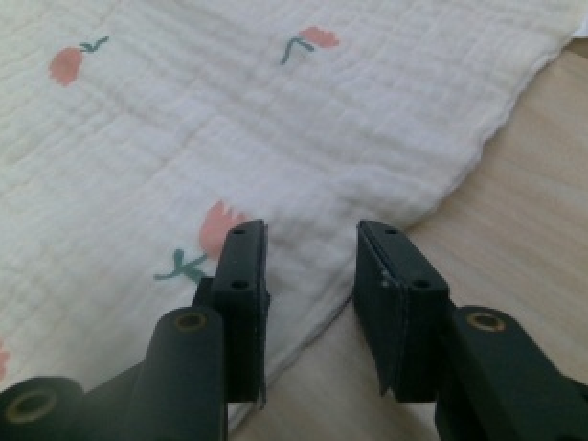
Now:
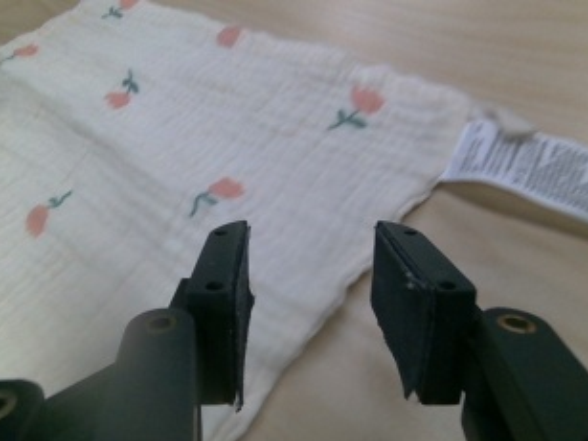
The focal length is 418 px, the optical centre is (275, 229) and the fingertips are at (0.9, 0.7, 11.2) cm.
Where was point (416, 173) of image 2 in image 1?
[547, 27]
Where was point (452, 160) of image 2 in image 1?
out of view
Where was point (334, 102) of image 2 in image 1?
out of view
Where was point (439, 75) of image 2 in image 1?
out of view
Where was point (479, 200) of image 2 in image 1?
out of view
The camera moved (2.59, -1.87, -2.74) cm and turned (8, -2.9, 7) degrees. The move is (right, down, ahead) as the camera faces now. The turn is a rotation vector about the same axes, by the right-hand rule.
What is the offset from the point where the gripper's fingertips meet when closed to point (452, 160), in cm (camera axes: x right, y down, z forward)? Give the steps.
In image 1: out of view, so can't triangulate
Depth by eye ≈ 16.6 cm
Right of the camera = (x - centre x) * depth / focal length = (452 - 275) * 16.6 / 418 = 7.0 cm
Down from the camera = (y - centre y) * depth / focal length = (160 - 229) * 16.6 / 418 = -2.7 cm
From the fingertips = (right, down, depth) - fingertips = (7.0, -2.7, 16.6) - (0.9, 0.7, 11.2) = (6.1, -3.4, 5.4) cm
Between the fingers? no
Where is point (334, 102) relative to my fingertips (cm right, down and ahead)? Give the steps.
In image 1: out of view, so can't triangulate
Depth by eye ≈ 19.7 cm
Right of the camera = (x - centre x) * depth / focal length = (334 - 275) * 19.7 / 418 = 2.8 cm
Down from the camera = (y - centre y) * depth / focal length = (102 - 229) * 19.7 / 418 = -6.0 cm
From the fingertips = (right, down, depth) - fingertips = (2.8, -6.0, 19.7) - (0.9, 0.7, 11.2) = (1.9, -6.7, 8.5) cm
Between the fingers? no
